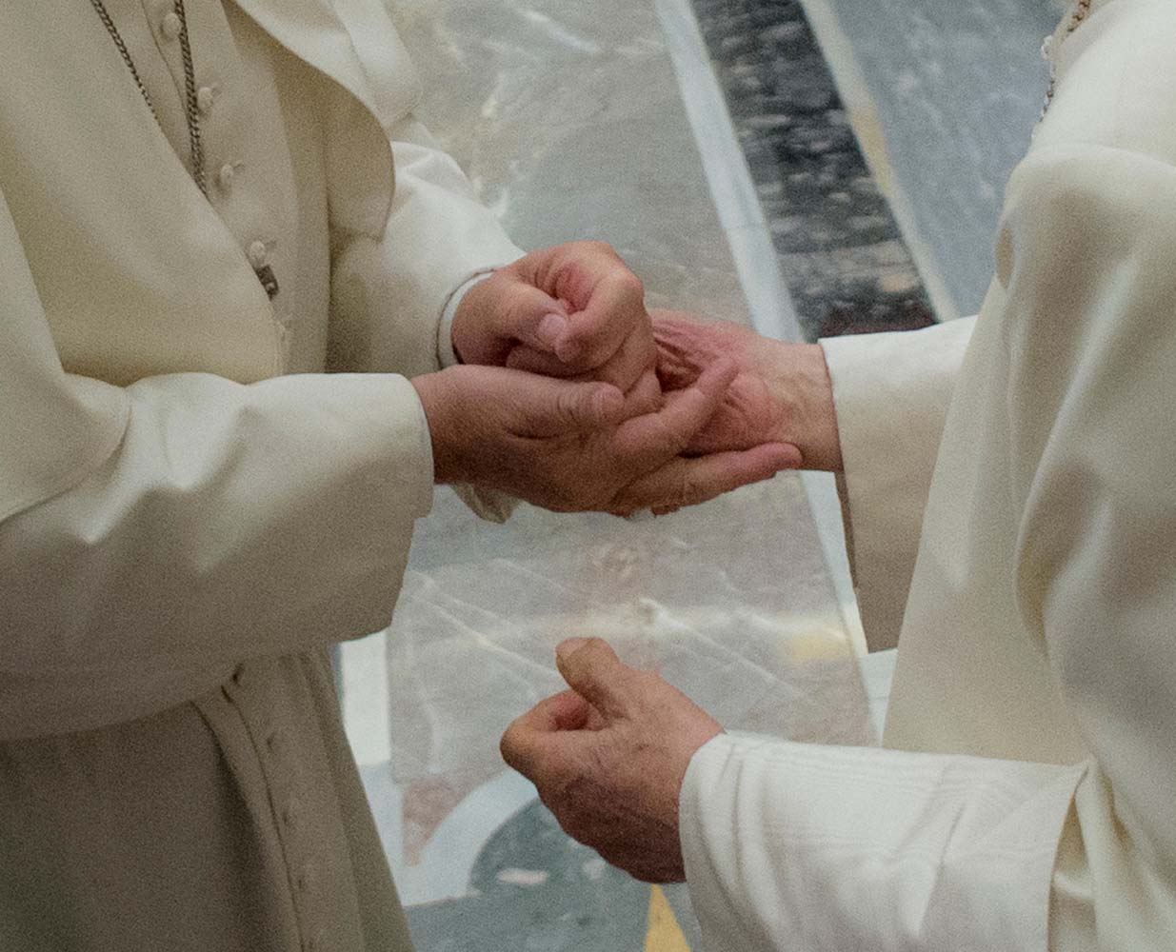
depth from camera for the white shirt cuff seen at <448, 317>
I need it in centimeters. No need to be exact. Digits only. 113
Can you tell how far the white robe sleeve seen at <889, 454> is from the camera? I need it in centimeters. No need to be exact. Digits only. 114
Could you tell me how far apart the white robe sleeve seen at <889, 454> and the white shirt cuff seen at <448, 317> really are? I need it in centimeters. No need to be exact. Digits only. 23
